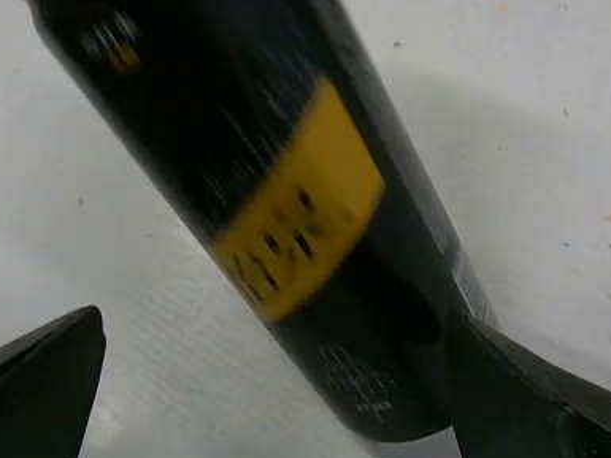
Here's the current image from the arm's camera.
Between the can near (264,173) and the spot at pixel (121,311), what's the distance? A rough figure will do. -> approx. 5 inches
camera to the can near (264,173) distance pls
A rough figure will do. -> approx. 5 inches
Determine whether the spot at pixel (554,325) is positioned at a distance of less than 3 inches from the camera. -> no
